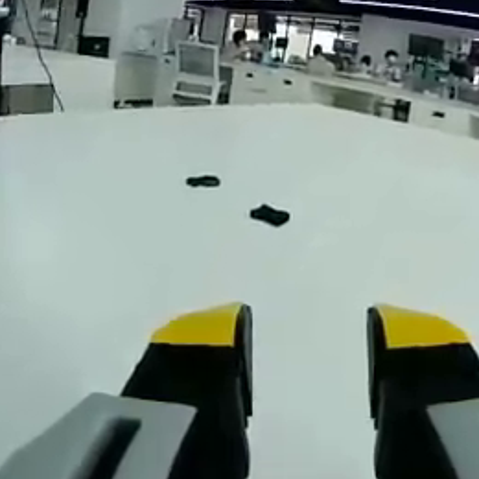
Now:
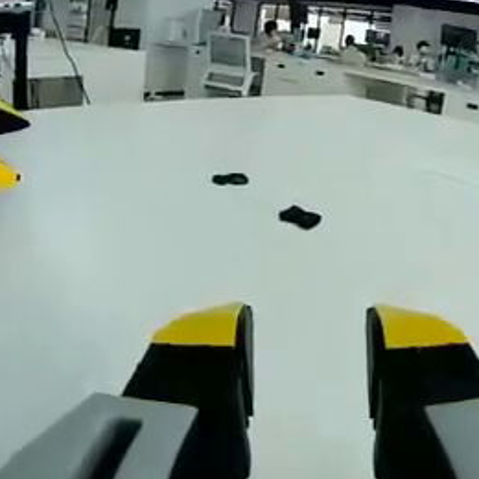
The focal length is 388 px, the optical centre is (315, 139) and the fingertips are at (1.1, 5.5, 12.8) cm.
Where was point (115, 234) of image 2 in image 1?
[93, 234]
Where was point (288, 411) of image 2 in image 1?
[285, 411]
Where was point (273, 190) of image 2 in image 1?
[245, 192]
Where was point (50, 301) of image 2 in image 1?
[32, 299]
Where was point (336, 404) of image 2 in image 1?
[333, 404]
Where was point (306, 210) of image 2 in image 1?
[276, 209]
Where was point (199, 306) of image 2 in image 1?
[198, 306]
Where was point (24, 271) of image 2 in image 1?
[5, 270]
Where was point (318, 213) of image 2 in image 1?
[287, 211]
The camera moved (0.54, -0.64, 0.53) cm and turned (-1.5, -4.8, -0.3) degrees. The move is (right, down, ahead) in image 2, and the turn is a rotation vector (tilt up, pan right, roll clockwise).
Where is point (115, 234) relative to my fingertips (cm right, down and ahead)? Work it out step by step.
In image 1: (93, 234)
Lens distortion: too large to triangulate
Estimated depth ≈ 24.5 cm
Right of the camera ≈ -14.3 cm
Down from the camera ≈ 6.8 cm
From the fingertips = (right, down, depth) − fingertips = (-14.3, 6.8, 24.5) − (1.1, 5.5, 12.8) = (-15.4, 1.3, 11.7) cm
Would closing now pinch that exact spot? no
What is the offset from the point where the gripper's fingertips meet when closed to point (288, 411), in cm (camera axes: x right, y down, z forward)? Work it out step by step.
In image 1: (285, 411)
Lens distortion: too large to triangulate
Estimated depth ≈ 13.3 cm
Right of the camera ≈ -1.1 cm
Down from the camera ≈ 11.4 cm
From the fingertips = (right, down, depth) − fingertips = (-1.1, 11.4, 13.3) − (1.1, 5.5, 12.8) = (-2.2, 5.9, 0.5) cm
Would closing now pinch that exact spot? no
